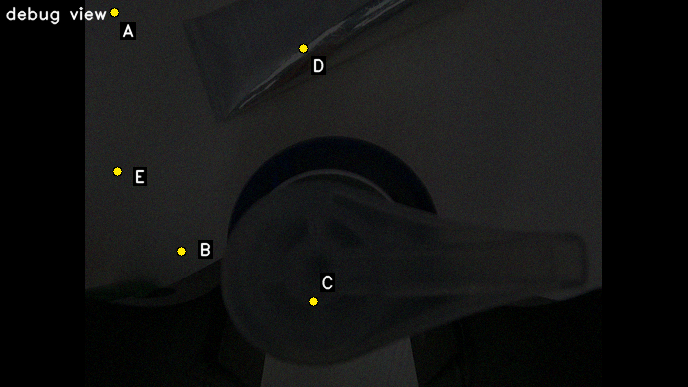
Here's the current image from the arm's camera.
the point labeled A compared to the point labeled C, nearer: point labeled C
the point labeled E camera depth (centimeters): 22
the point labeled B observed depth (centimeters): 21
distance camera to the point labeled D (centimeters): 20
